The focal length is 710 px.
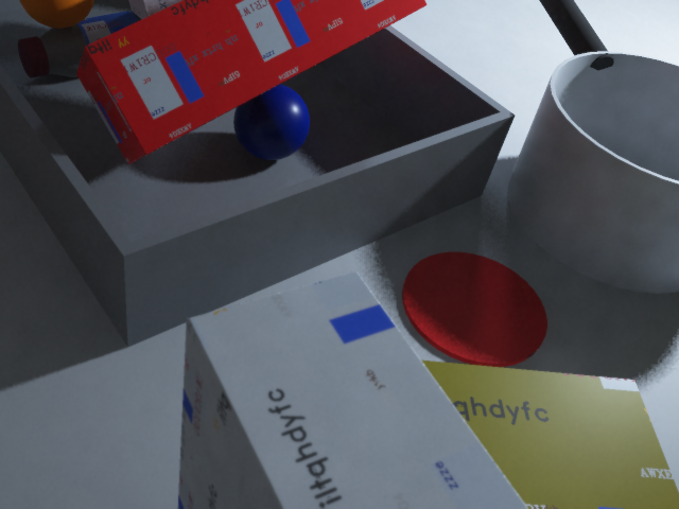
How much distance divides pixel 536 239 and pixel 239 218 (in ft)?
0.808

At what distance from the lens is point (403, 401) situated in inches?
8.76

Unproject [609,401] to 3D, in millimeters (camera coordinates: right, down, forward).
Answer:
(153, 84, 416)

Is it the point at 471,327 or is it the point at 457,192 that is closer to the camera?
the point at 471,327

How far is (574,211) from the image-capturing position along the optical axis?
1.638ft

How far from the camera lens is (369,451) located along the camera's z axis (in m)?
0.208

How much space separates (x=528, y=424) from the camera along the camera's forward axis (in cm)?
39.4

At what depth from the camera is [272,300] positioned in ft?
0.793

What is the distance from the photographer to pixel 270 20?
43.5cm

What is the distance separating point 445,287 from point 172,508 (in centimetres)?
22.7

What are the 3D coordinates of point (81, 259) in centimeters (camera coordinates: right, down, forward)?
(-15.5, 0.3, 42.2)

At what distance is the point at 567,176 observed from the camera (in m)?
0.494

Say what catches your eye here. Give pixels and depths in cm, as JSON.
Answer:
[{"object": "box", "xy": [215, 59], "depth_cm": 42.2}, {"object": "ball", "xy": [273, 123], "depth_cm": 50.6}, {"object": "pot", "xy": [617, 197], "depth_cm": 47.3}, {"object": "coaster", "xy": [474, 309], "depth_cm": 47.1}]

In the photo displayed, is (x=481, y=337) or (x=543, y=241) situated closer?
(x=481, y=337)

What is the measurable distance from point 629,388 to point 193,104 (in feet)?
0.998

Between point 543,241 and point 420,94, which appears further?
point 420,94

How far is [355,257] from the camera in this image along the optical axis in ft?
1.612

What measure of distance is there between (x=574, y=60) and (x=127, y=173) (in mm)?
343
